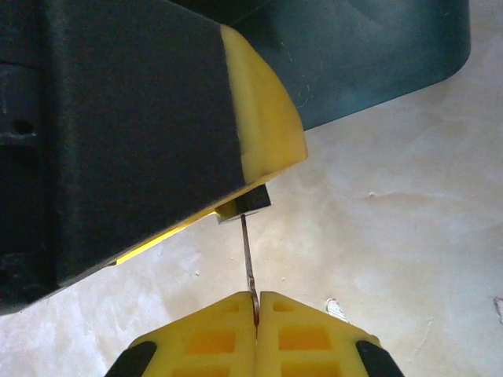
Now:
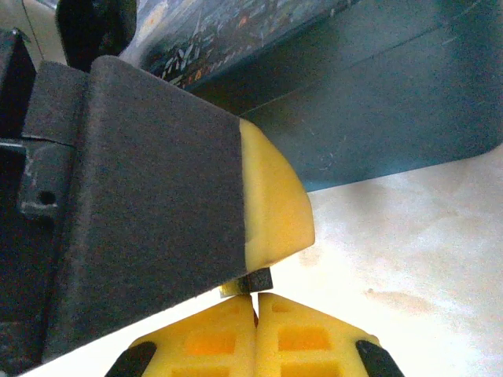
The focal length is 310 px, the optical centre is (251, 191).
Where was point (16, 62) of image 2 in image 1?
moved
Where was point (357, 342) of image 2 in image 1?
on the gripper
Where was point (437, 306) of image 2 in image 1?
[431, 198]
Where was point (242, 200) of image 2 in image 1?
moved
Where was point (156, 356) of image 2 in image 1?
on the gripper
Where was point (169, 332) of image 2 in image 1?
on the gripper
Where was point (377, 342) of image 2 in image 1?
on the gripper
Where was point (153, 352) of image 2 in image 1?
on the gripper
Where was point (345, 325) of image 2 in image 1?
on the gripper
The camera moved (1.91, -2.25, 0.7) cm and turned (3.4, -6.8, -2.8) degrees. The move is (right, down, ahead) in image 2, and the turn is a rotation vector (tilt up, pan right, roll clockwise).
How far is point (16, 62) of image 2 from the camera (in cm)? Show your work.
In image 1: it moved, so can't triangulate
Depth: about 6.2 cm
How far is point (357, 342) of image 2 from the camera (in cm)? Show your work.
In image 1: it moves with the camera, so can't triangulate
Depth: about 6.3 cm
